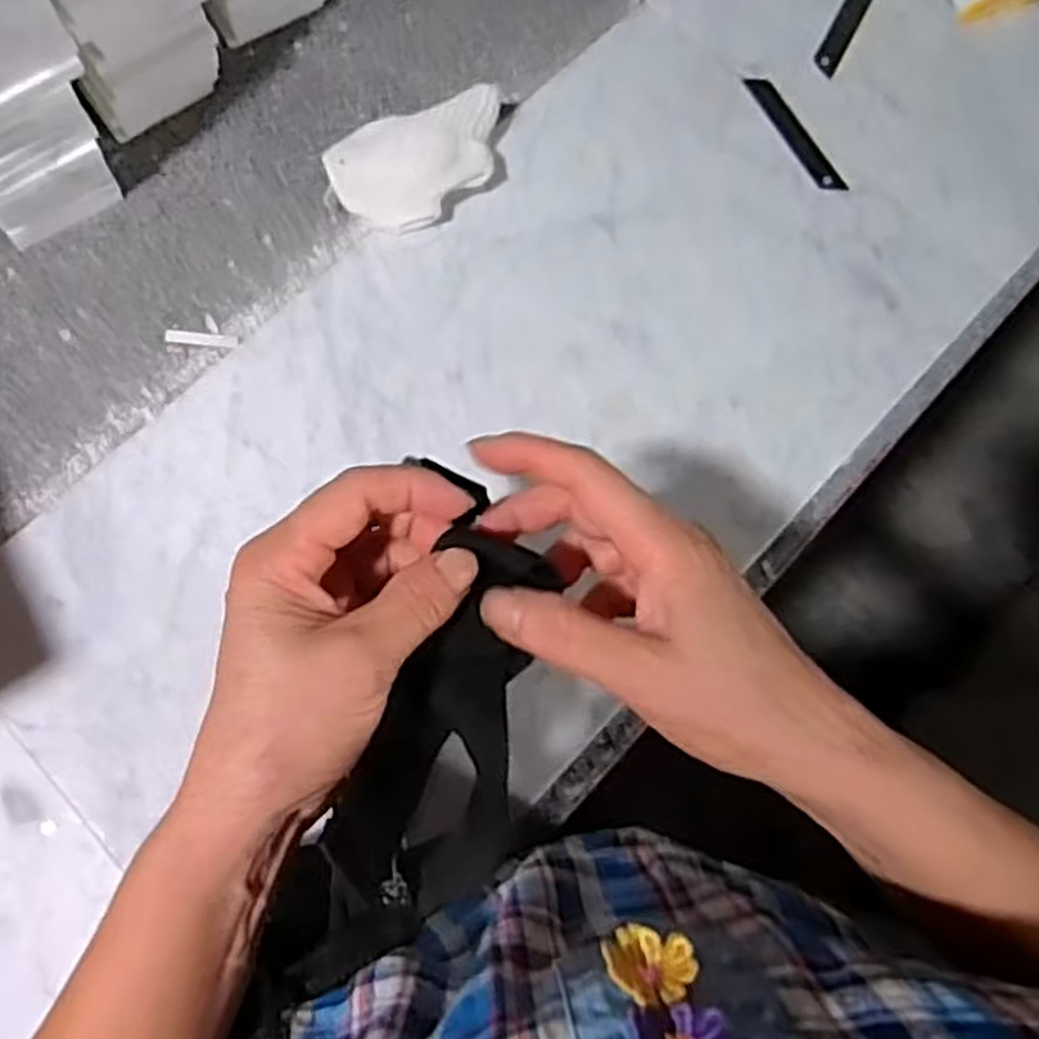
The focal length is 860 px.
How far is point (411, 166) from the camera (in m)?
0.524
